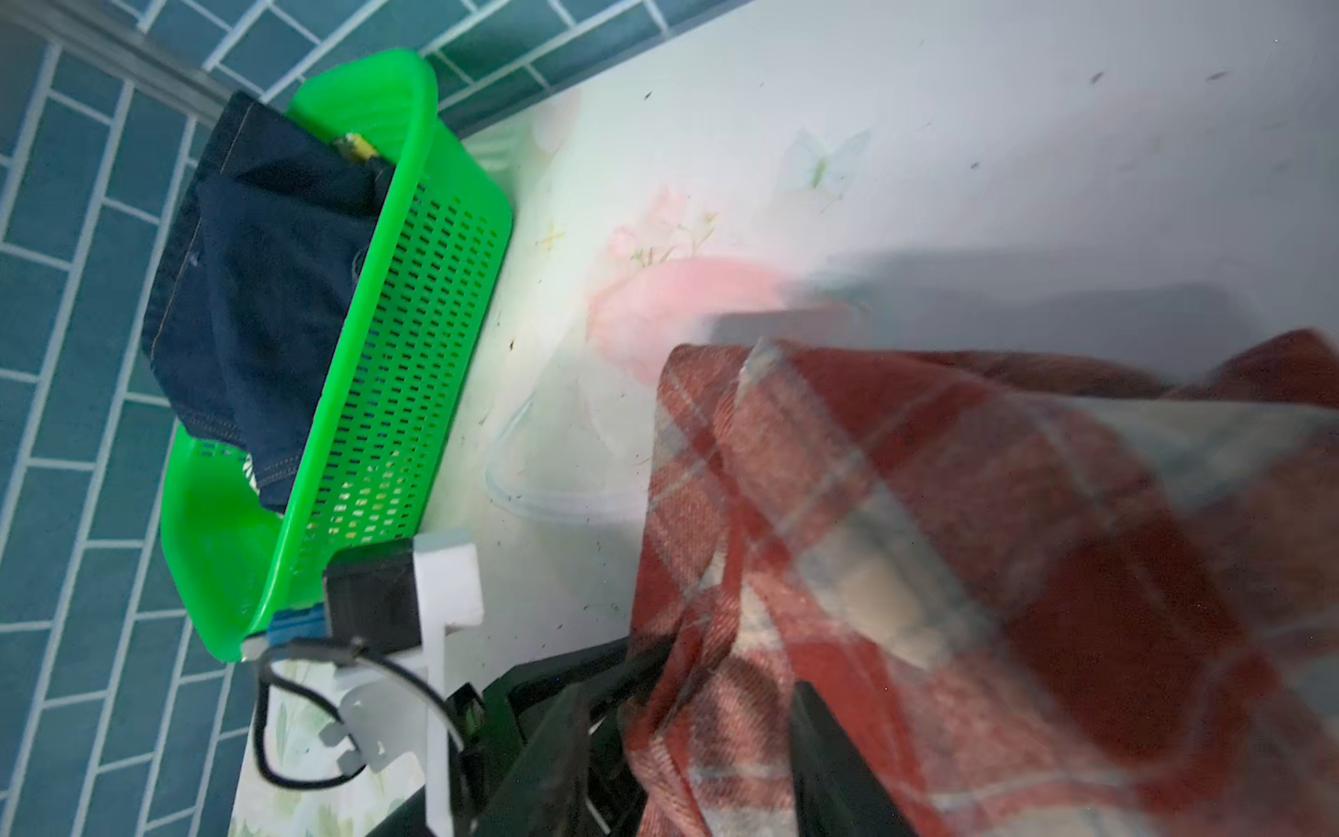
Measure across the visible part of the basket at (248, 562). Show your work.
Physical size ≈ 34.9 cm
Edges: (234, 661), (435, 82)
Apparent size = √((435 - 234)² + (661 - 82)²) = 613 px
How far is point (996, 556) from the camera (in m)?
0.115
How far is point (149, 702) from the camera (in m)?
0.451
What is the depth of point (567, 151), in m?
0.345
